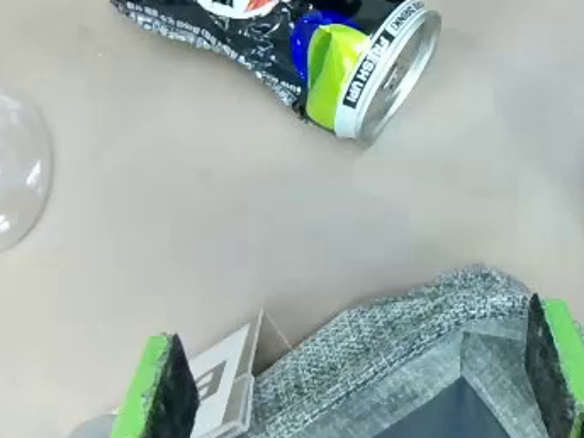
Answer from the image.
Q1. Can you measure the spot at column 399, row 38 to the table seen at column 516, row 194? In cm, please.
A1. roughly 8.5 cm

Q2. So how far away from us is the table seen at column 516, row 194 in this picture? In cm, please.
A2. roughly 22.8 cm

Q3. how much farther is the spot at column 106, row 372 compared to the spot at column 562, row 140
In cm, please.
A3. roughly 3.9 cm

